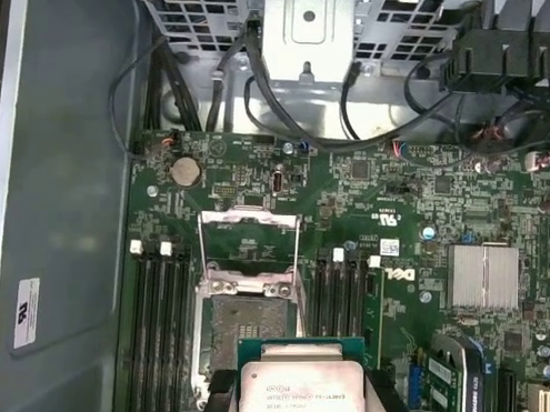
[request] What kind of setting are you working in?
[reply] I'm working inside an open metal computer case with a green circuit board mounted in it.
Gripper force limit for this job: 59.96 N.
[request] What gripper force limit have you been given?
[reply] My gripper force limit is 59.96 N.
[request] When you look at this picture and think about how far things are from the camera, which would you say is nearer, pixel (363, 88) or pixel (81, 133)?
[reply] Pretty sure it's pixel (81, 133).
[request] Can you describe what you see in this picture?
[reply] A gripper at the bottom edge holds a processor chip over a green Dell motherboard with an open CPU socket, memory slots, a heatsink and cables inside a metal case.
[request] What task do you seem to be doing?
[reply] Installing or removing a CPU
